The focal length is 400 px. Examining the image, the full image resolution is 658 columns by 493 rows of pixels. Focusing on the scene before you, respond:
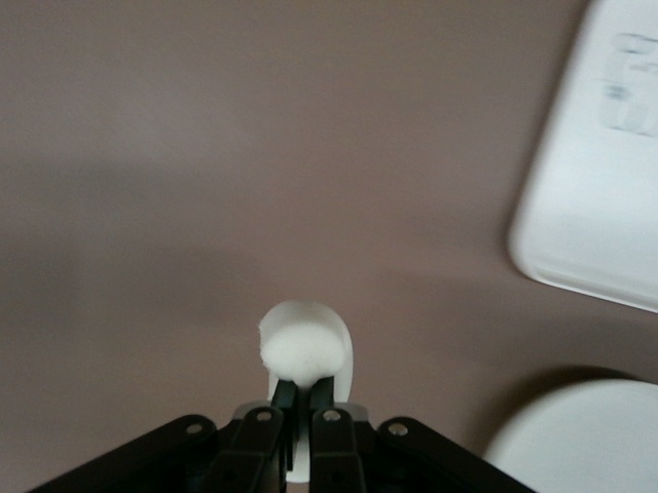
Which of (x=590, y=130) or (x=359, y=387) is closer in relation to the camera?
(x=590, y=130)

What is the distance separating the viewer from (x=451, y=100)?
28.6 cm

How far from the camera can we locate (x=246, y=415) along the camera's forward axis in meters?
0.12

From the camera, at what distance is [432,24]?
0.911 feet

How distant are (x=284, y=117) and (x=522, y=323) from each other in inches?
9.59

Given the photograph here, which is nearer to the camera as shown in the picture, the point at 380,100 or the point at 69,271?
the point at 380,100

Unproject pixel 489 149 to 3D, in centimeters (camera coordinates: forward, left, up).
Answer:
(29.1, -11.6, 7.4)

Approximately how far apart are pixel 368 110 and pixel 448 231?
10.9cm

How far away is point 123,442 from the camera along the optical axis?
354 mm

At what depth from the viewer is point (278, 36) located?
0.935ft

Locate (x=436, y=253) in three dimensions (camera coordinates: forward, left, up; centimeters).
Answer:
(30.7, -8.0, -0.2)

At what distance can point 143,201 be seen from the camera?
0.31 meters

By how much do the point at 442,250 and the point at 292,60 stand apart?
0.589 feet

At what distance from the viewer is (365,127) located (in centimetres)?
29.3

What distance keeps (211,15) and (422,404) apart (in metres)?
0.34

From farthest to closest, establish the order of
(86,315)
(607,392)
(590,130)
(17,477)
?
1. (17,477)
2. (86,315)
3. (607,392)
4. (590,130)

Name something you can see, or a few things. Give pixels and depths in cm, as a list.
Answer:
- small white bun (303,345): 14.3 cm
- tray (596,186): 28.6 cm

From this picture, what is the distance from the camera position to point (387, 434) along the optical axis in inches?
4.26
